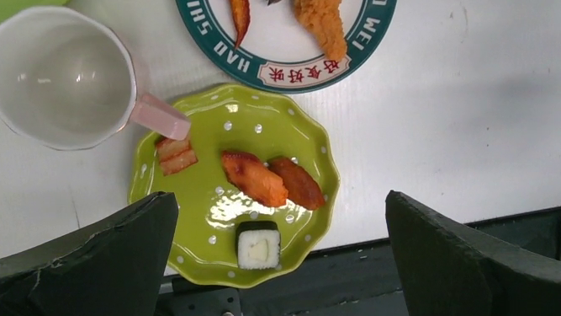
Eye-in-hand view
Looking at the gripper, you'd find the sushi roll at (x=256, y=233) off to the left in this shot.
from the camera's view, the green plate at (x=247, y=120) is, relative to the pink mug, on the right.
The way the pink mug must go, vertically in the frame, to land at the sushi roll is down.
